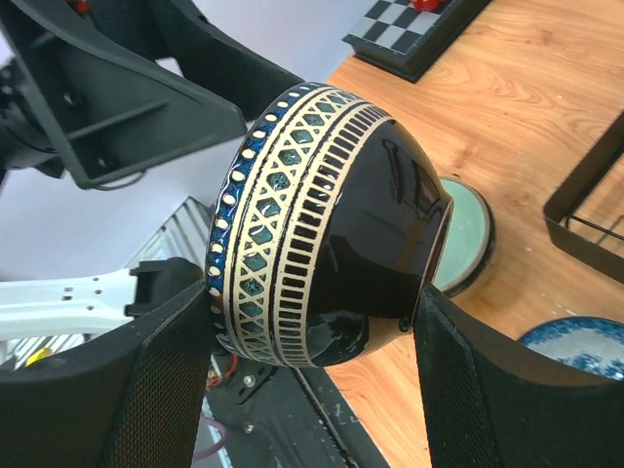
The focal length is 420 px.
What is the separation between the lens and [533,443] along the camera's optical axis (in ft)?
0.18

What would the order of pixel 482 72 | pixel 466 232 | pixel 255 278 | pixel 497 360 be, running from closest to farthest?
1. pixel 497 360
2. pixel 255 278
3. pixel 466 232
4. pixel 482 72

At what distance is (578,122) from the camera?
417 mm

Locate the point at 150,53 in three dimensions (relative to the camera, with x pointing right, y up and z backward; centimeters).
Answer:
(-9.0, 10.2, -23.8)

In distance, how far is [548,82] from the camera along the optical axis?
1.503 feet

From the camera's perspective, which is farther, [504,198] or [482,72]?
[482,72]

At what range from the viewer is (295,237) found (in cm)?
11.3

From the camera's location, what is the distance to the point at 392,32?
597 millimetres

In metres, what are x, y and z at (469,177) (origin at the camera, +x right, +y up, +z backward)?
(0.178, 0.063, -0.464)

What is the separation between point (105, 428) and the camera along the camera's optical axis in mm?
72

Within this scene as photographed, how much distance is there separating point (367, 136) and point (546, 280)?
1.061ft

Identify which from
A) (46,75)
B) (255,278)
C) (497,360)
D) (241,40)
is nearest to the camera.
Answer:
(497,360)

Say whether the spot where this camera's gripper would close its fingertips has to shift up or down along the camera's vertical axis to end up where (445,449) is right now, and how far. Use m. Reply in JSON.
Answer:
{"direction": "down", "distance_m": 0.033}

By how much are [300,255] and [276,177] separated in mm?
22

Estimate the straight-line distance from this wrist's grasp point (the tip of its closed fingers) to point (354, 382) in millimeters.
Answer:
321

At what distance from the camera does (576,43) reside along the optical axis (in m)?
0.46

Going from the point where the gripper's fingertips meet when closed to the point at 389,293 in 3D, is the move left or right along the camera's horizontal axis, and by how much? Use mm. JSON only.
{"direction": "right", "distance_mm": 22}

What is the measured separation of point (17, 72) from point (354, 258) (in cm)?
21.8

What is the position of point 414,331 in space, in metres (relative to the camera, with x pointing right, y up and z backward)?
(0.033, -0.031, -0.132)

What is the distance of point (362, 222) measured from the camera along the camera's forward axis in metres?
0.12

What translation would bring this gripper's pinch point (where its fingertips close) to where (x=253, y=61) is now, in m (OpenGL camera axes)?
(-0.034, 0.114, -0.084)

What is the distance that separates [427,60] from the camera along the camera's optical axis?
0.57 m

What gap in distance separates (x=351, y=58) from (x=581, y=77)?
364 millimetres

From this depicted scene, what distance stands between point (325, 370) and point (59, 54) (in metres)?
0.38

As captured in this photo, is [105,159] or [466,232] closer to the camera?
[105,159]

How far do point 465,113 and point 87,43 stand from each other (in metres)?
0.44

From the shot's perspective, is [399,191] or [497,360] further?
[399,191]
